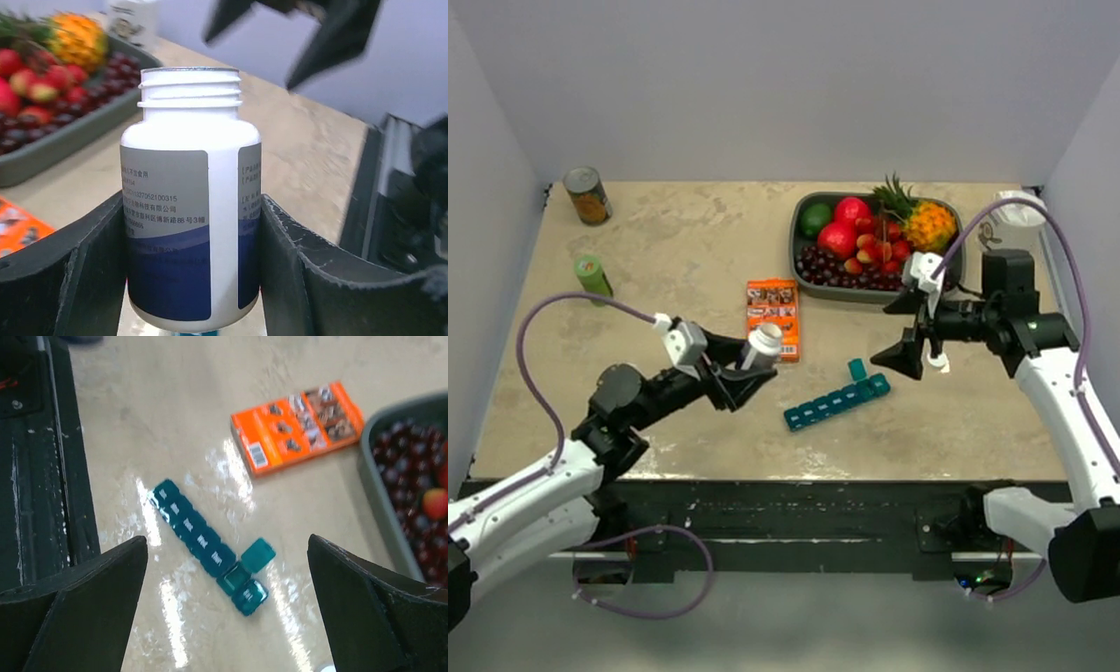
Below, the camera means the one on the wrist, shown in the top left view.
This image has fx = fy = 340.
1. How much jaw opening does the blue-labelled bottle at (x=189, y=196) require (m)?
0.05
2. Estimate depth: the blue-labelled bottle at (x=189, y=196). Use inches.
4
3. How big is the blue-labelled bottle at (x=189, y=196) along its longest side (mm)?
84
